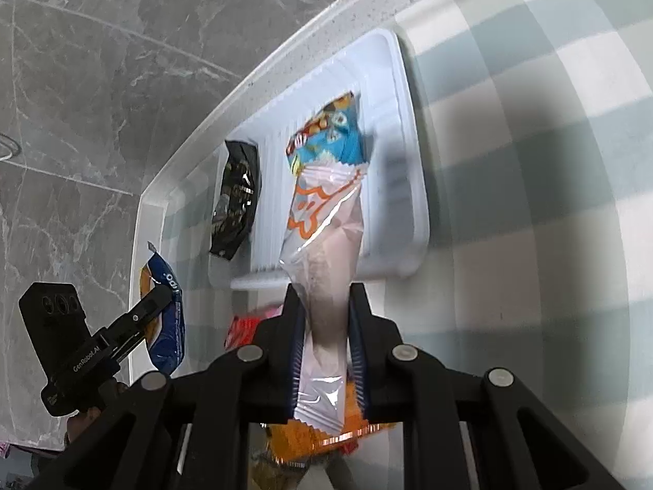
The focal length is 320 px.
Input: Could you tell me how long the black packet near x=236, y=200 is in the real world, in centimetres?
Output: ~14.0 cm.
Input: What is the true 3D distance from the light blue packet near x=330, y=138 to the black packet near x=236, y=200, in centimetres?
Output: ~16.1 cm.
Input: Can you tell how far the blue cake packet near x=166, y=320 is from the camera, in centimetres?
Output: ~23.1 cm.
Input: The tray near x=413, y=164 is how far from the camera, in centimetres?
Output: ~18.3 cm.
Input: Between the black packet near x=236, y=200 and the light blue packet near x=330, y=138, what's closest to the camera?
Output: The light blue packet.
